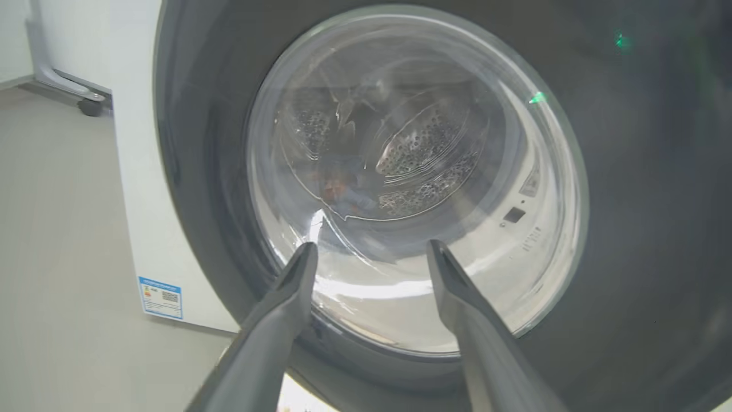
What distance is the surface at [174, 261] from the camera at? A rough figure will do.
38cm
How far off is the surface at [168, 298] from whoever took this picture? A rough figure will do.
42cm
How far from the camera would you say the surface at [81, 379] is? A rough figure will do.
36cm
